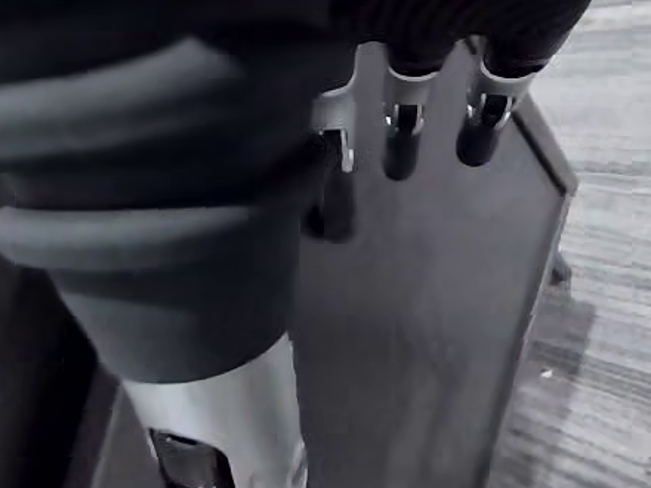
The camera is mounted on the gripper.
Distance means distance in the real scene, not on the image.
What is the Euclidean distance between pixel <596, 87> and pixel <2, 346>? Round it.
31 inches
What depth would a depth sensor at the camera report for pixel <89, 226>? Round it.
2 inches
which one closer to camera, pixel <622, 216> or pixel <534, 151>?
pixel <534, 151>
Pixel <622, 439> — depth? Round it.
21 inches
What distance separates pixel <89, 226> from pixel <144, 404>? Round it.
1 inch
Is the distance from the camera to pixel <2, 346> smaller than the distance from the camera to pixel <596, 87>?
yes
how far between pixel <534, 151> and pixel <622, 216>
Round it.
13 inches
